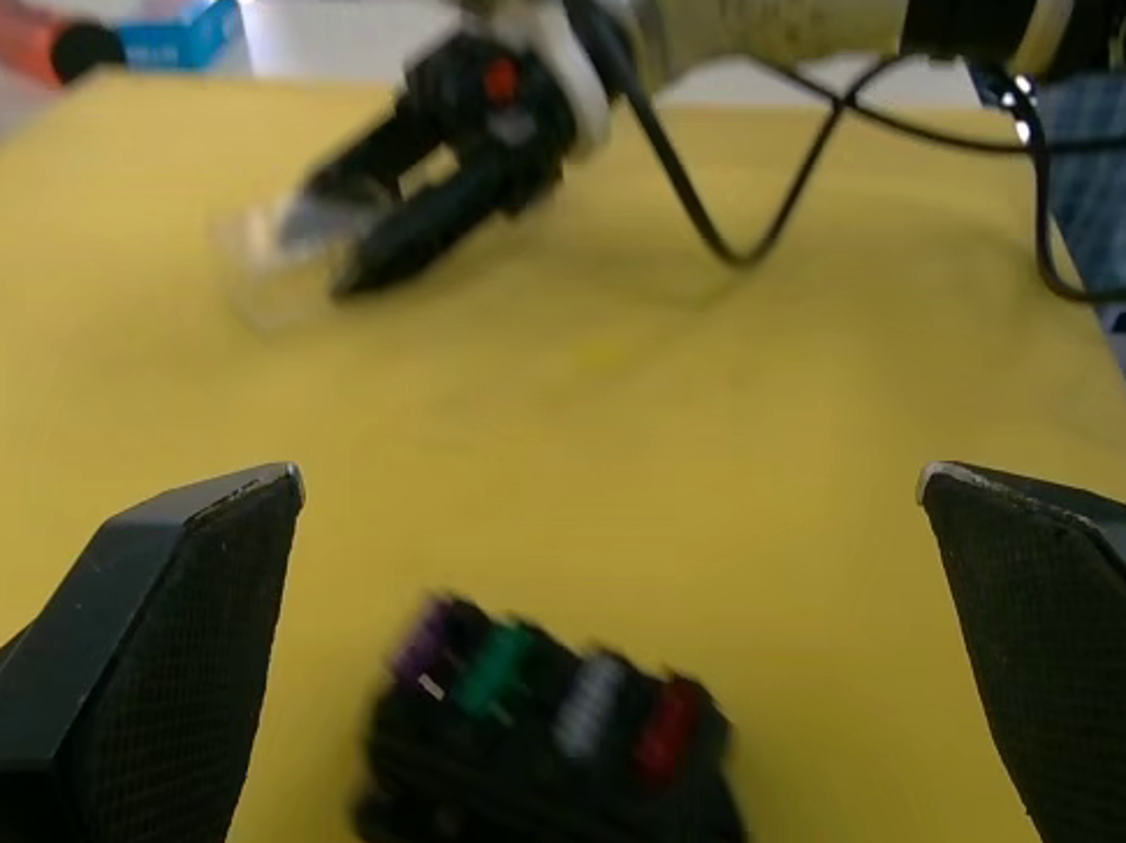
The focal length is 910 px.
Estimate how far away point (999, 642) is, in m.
0.087
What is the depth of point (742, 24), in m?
0.338
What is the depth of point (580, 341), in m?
0.310
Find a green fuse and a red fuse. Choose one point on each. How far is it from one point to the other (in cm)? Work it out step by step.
Green fuse: pixel (492, 672), depth ≈ 17.8 cm
Red fuse: pixel (673, 723), depth ≈ 16.7 cm
Offset in the image plane ≈ 3.4 cm
Depth offset = 17.8 - 16.7 = 1.1 cm
Total distance = √(offset in the image plane² + depth offset²) = √(3.4² + 1.1²) = 3.6 cm
